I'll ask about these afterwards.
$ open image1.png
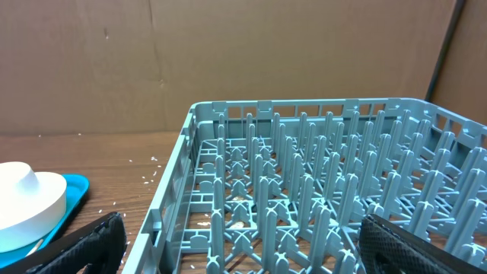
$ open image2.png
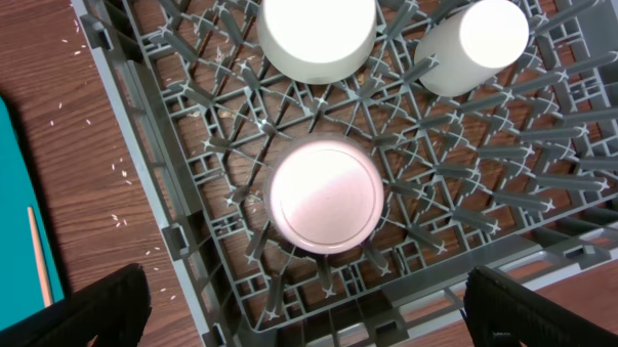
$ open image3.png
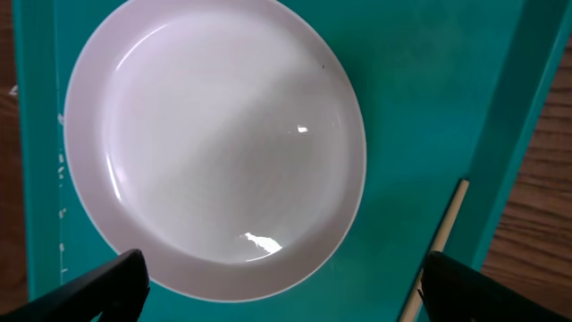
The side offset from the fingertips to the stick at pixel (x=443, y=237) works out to 0.092 m right.
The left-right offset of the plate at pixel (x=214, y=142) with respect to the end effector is 0.045 m left.
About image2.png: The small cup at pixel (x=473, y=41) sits 0.261 m from the camera.
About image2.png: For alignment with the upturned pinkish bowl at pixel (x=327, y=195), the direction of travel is right.
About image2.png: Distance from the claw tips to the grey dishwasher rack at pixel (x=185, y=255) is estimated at 0.223 m.
